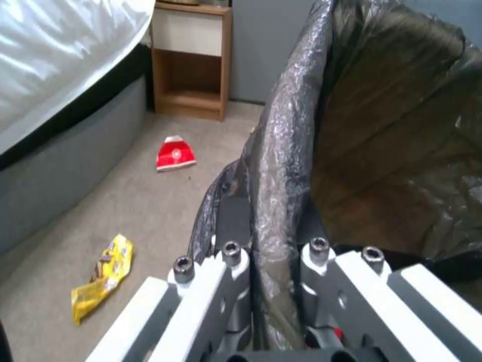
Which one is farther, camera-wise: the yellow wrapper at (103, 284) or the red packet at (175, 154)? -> The red packet, I'd say.
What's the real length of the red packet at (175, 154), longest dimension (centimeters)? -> That's around 15.0 centimeters.
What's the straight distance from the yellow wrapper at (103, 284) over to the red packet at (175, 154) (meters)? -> Estimated: 0.533 meters.
